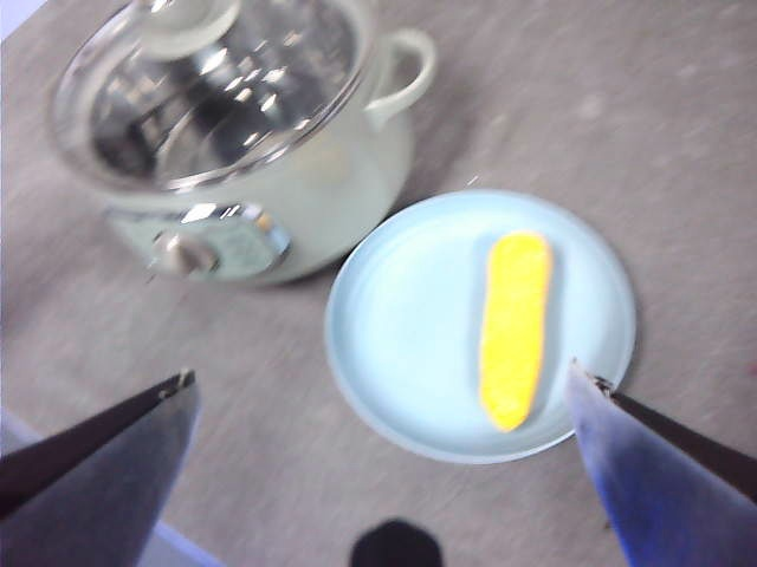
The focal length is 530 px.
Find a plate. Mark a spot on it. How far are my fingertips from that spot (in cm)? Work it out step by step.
Where the fingertips would meet: at (387, 384), depth ~ 13.4 cm
Plate: at (403, 320), depth ~ 38.4 cm
Forward = object depth - fingertip depth = 38.4 - 13.4 = 25.0 cm
Right of the fingertips ~ 1.2 cm
Down from the fingertips ~ 0.2 cm
Straight-line distance = sqrt(forward**2 + right**2 + down**2) = sqrt(25.0**2 + 1.2**2 + 0.2**2) = 25.0 cm
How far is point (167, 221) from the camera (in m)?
0.334
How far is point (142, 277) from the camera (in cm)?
46.3
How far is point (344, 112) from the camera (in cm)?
32.5
